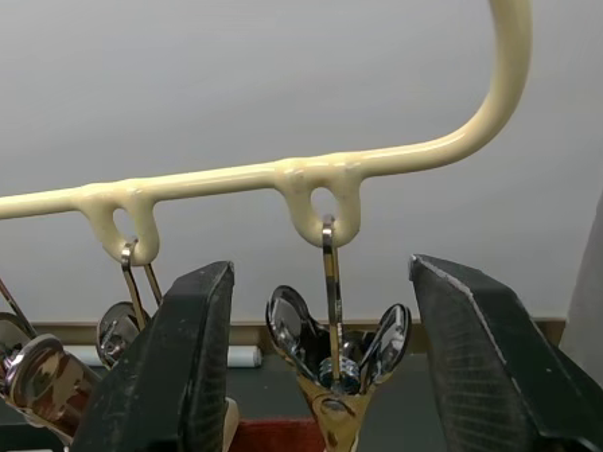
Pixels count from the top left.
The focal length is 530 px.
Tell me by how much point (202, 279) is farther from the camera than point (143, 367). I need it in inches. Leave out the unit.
1
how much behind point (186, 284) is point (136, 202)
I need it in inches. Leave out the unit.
2
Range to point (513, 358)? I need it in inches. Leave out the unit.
3
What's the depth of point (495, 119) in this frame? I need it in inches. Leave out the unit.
4
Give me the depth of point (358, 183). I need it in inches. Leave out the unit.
4
